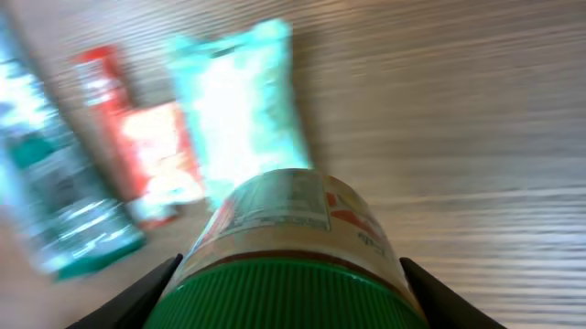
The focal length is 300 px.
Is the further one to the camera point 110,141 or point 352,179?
point 110,141

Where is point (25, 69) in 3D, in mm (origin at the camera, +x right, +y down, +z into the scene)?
(-223, -79, 248)

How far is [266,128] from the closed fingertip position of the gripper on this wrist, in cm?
10.1

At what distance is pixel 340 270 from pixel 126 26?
0.233 metres

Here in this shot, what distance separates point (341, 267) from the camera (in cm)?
6.5

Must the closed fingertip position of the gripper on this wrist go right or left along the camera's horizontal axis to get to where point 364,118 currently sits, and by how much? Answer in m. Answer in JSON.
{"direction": "right", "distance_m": 0.048}

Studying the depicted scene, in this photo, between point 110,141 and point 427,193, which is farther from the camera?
point 110,141

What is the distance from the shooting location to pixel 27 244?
345mm

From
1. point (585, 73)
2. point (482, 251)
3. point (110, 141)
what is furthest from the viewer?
point (110, 141)

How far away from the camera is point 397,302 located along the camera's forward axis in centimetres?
6.4

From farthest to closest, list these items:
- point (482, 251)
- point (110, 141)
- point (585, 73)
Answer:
1. point (110, 141)
2. point (482, 251)
3. point (585, 73)

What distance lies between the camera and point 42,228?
0.300 metres

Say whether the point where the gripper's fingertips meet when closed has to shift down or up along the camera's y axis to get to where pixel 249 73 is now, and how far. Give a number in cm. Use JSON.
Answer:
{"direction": "up", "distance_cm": 8.6}

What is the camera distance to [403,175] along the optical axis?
0.198m

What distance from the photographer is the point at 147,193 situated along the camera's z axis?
0.763 feet

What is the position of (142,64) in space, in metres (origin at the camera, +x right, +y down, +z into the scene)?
(-0.111, -0.074, 0.221)

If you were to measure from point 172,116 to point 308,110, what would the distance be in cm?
9.2

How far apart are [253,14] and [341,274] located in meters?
0.175

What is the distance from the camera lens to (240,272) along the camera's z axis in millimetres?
62

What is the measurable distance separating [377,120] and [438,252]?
0.106 m

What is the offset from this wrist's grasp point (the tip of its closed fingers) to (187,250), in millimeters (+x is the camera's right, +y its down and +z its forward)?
(-96, 47, 183)

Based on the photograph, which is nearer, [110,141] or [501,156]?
[501,156]

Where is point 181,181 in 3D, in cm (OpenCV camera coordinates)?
(-7.9, 1.3, 21.7)

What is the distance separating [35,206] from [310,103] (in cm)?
29.2

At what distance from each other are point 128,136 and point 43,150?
11.4cm

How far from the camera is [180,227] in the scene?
26.9 cm

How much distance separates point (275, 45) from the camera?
16.5 cm
